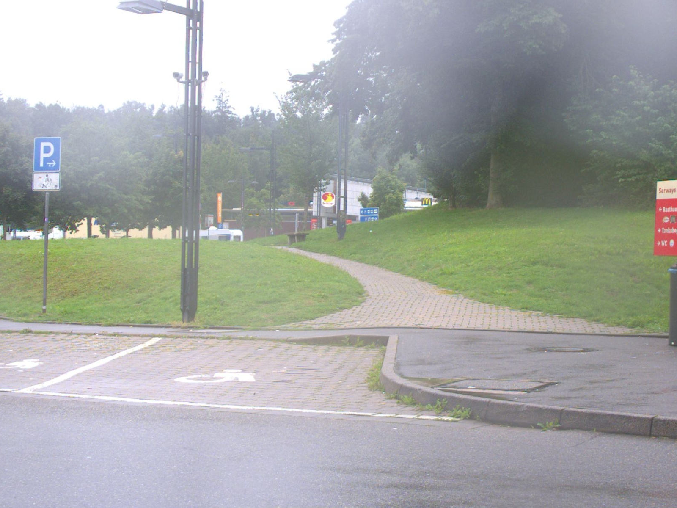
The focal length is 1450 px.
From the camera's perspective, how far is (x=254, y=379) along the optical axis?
15.8 m

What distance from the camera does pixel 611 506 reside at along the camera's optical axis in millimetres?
8290

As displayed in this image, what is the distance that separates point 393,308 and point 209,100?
4.55 m

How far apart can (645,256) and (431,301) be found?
6.60 m

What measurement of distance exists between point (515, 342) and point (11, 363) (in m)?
6.25

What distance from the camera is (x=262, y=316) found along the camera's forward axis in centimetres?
2343

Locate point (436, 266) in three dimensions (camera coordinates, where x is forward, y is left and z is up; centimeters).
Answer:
(3287, -222, -27)

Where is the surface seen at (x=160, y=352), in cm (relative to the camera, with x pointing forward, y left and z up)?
(1893, 233, -127)

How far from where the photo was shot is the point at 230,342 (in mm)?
19984

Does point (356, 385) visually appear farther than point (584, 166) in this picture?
No

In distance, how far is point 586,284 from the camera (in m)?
27.3

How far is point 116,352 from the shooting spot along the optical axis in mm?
19054

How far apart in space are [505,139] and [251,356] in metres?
29.0

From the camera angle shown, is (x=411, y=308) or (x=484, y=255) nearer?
(x=411, y=308)

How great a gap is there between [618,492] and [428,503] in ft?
4.07

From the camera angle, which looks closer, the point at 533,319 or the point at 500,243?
the point at 533,319

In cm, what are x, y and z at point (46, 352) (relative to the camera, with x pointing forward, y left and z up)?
(1906, 385, -128)

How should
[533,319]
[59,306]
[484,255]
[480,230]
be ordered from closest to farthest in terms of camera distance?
[533,319] < [59,306] < [484,255] < [480,230]

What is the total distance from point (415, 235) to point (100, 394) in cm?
2772

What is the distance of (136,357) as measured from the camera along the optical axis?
18322mm

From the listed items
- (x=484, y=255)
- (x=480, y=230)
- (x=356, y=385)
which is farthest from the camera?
(x=480, y=230)

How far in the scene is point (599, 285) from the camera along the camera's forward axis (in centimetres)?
2732

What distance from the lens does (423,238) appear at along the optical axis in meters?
40.4
